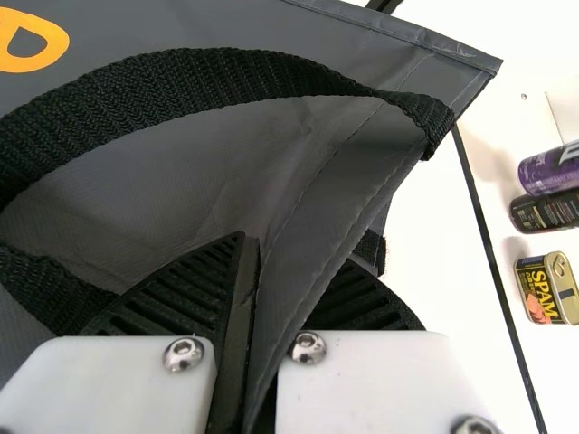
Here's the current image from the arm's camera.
How much distance separates the camera from the point at column 154, row 189?
Answer: Roughly 19.2 cm
Estimate the depth separation of the point at column 512, row 165 relative to the point at column 541, row 306.
Answer: Roughly 9.9 cm
Give me the range from the camera to the point at column 537, row 66.
Answer: Roughly 60.5 cm
Checking: how far is the point at column 512, row 165 from the point at column 154, row 189?
Answer: Roughly 59.6 cm
Estimate the true distance between the point at column 479, row 280 and the point at column 541, row 306.
Answer: Roughly 9.8 cm
Range to the point at column 479, row 280?
Answer: Roughly 47.7 cm
Of the point at column 97, row 183 and the point at column 400, row 244, which lies nearer to the camera?
Answer: The point at column 97, row 183
